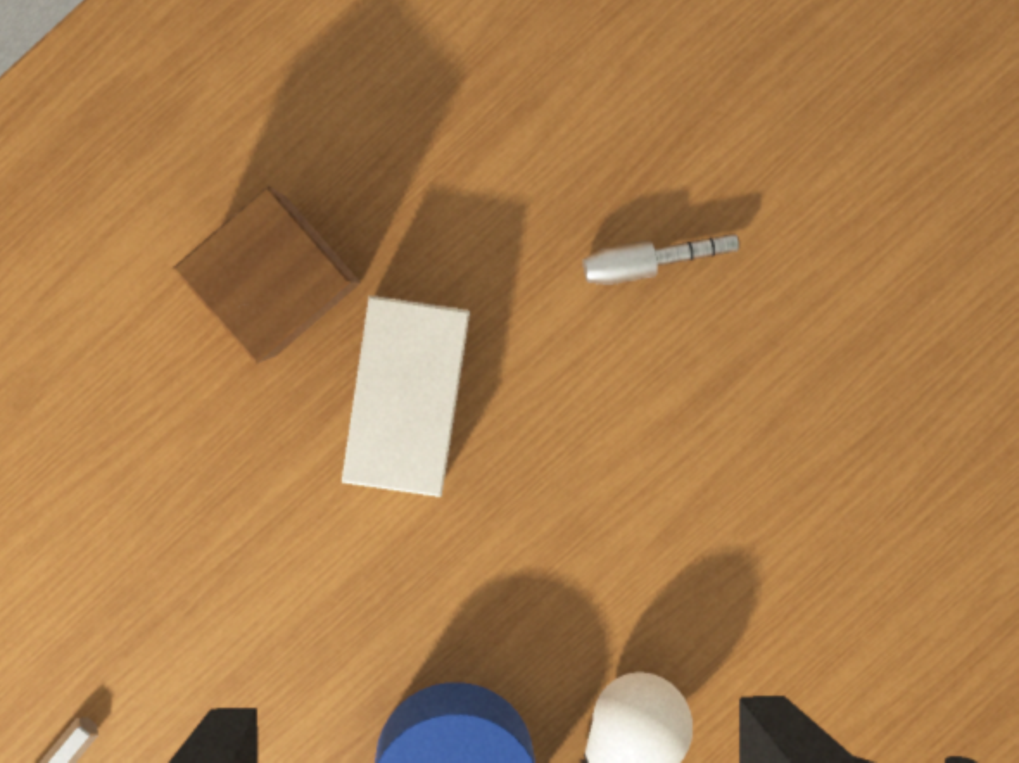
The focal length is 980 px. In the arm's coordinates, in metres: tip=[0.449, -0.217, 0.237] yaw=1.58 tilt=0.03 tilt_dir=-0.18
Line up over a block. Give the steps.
Block: at (266, 275)
Where the gripper would land: (469, 506)
Error right in the image: about -0.062 m
Error up in the image: about 0.082 m
Image right, in the arm's axes = (cos(yaw), sin(yaw)) = (cos(1.58), sin(1.58)) = (-0.009, 1.000)
Image up, in the arm's axes = (-sin(yaw), cos(yaw)) = (-1.000, -0.009)
Move = error right * image right + error up * image up = -0.062 * (-0.009, 1.000) + 0.082 * (-1.000, -0.009) = (-0.081, -0.063) m
Goal = tip + move = (0.449, -0.217) + (-0.081, -0.063) = (0.368, -0.280) m
Length of the move = sqrt((-0.081)^2 + (-0.063)^2) = 0.103 m
Lined up to begin with (within 0.02 m)? 0.103 >= 0.02, so no
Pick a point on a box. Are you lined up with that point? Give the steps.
Box: at (405, 396)
Where the gripper would land: (469, 506)
Error right in the image: about -0.021 m
Error up in the image: about 0.041 m
Image right, in the arm's axes = (cos(yaw), sin(yaw)) = (cos(1.58), sin(1.58)) = (-0.009, 1.000)
Image up, in the arm's axes = (-sin(yaw), cos(yaw)) = (-1.000, -0.009)
Move = error right * image right + error up * image up = -0.021 * (-0.009, 1.000) + 0.041 * (-1.000, -0.009) = (-0.041, -0.021) m
Goal = tip + move = (0.449, -0.217) + (-0.041, -0.021) = (0.408, -0.238) m
Length of the move = sqrt((-0.041)^2 + (-0.021)^2) = 0.046 m
Lined up (within 0.02 m)? 0.046 >= 0.02, so no
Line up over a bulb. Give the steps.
Bulb: at (639, 722)
Where the gripper would land: (469, 506)
Error right in the image: about 0.054 m
Error up in the image: about -0.066 m
Image right, in the arm's axes = (cos(yaw), sin(yaw)) = (cos(1.58), sin(1.58)) = (-0.009, 1.000)
Image up, in the arm's axes = (-sin(yaw), cos(yaw)) = (-1.000, -0.009)
Move = error right * image right + error up * image up = 0.054 * (-0.009, 1.000) + (-0.066) * (-1.000, -0.009) = (0.066, 0.055) m
Goal = tip + move = (0.449, -0.217) + (0.066, 0.055) = (0.515, -0.162) m
Length of the move = sqrt(0.066^2 + 0.055^2) = 0.086 m
Lined up to begin with (within 0.02 m)? 0.086 >= 0.02, so no
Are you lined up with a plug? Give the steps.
Plug: at (650, 258)
Where the gripper would land: (469, 506)
Error right in the image: about 0.062 m
Error up in the image: about 0.086 m
Image right, in the arm's axes = (cos(yaw), sin(yaw)) = (cos(1.58), sin(1.58)) = (-0.009, 1.000)
Image up, in the arm's axes = (-sin(yaw), cos(yaw)) = (-1.000, -0.009)
Move = error right * image right + error up * image up = 0.062 * (-0.009, 1.000) + 0.086 * (-1.000, -0.009) = (-0.087, 0.061) m
Goal = tip + move = (0.449, -0.217) + (-0.087, 0.061) = (0.362, -0.156) m
Length of the move = sqrt((-0.087)^2 + 0.061^2) = 0.106 m
Lined up (within 0.02 m)? 0.106 >= 0.02, so no
